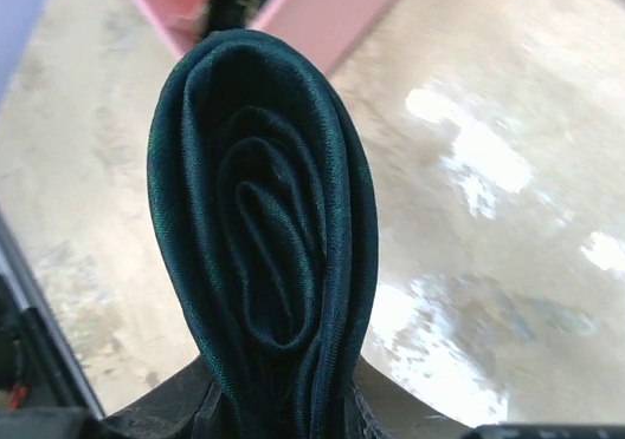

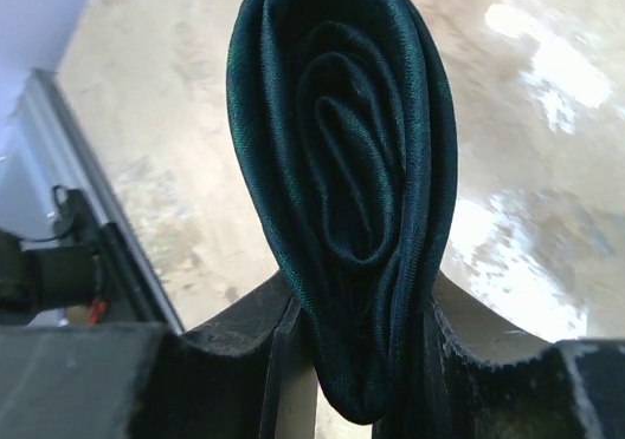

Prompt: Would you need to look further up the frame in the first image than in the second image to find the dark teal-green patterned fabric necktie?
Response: No

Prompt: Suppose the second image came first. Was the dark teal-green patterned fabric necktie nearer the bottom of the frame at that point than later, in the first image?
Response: No

